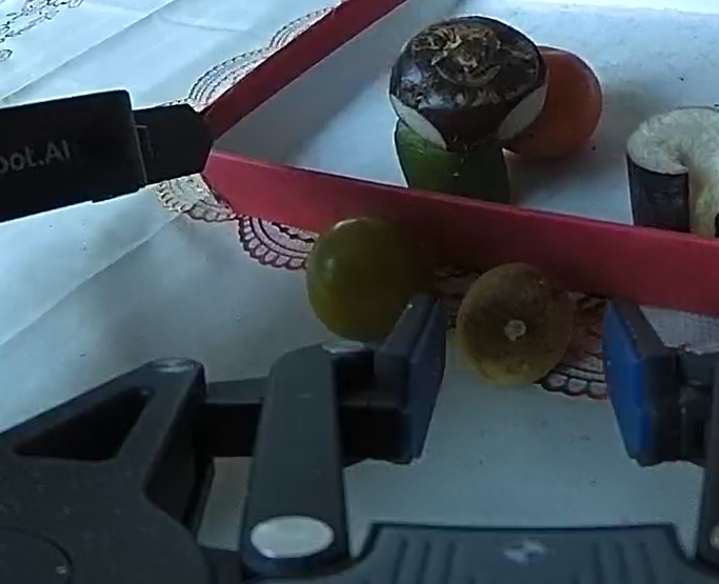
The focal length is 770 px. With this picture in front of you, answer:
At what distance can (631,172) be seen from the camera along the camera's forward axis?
195 mm

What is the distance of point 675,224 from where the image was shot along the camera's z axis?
0.19 meters

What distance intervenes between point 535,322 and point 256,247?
11.0 cm

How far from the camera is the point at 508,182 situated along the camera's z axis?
24.4 centimetres

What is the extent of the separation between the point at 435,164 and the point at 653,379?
0.464 ft

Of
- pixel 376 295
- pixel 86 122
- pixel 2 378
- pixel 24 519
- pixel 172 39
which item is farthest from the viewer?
pixel 172 39

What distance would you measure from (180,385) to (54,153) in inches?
2.55

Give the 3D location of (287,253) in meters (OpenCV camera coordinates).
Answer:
(-0.023, -0.012, 0.251)

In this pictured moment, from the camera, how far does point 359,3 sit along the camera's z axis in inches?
12.67

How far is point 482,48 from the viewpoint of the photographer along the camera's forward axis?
211 mm

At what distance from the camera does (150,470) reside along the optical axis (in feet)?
0.24

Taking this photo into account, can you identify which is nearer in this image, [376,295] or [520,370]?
[520,370]

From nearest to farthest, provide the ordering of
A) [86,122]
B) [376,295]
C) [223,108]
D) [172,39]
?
[86,122], [376,295], [223,108], [172,39]

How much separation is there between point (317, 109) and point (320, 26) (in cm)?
3.6

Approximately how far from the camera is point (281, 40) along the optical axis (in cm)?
38.7

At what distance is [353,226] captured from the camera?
0.20 m

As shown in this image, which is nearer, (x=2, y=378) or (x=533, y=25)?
(x=2, y=378)

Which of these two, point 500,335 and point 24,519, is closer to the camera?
point 24,519

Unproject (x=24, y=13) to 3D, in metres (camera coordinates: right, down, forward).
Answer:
(-0.270, -0.199, 0.548)

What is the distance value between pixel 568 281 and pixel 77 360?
14.7 centimetres

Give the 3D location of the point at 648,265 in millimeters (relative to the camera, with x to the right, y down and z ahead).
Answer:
(69, -5, 181)

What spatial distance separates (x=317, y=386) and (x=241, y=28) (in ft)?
1.17

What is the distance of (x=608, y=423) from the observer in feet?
0.58
